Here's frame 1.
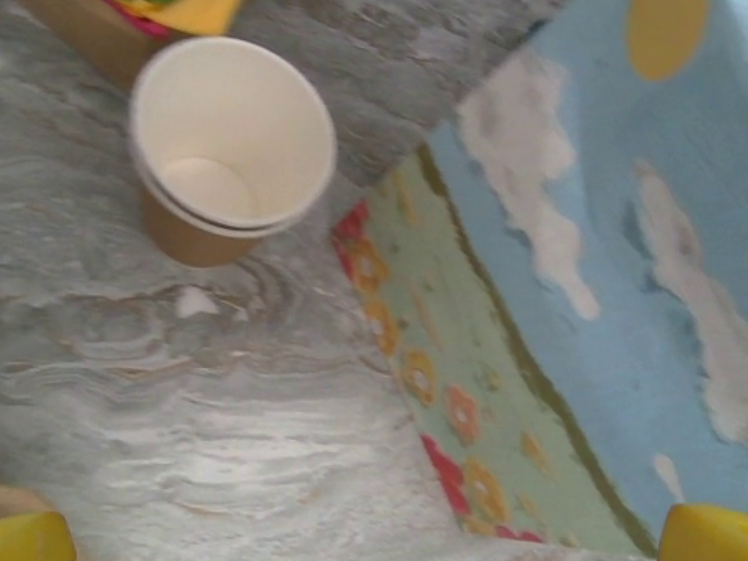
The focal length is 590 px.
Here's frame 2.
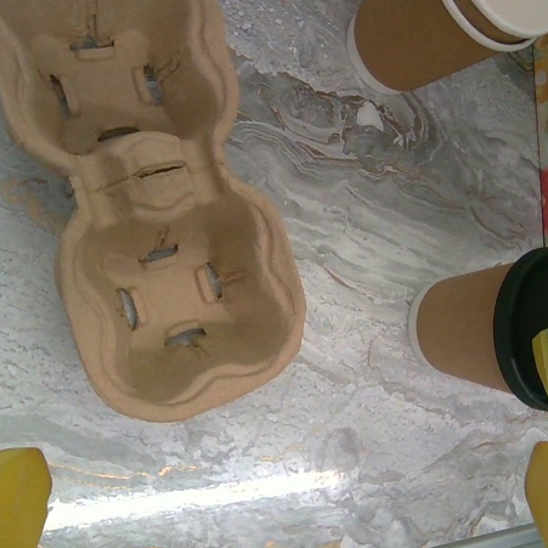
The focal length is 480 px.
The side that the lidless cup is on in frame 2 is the right.
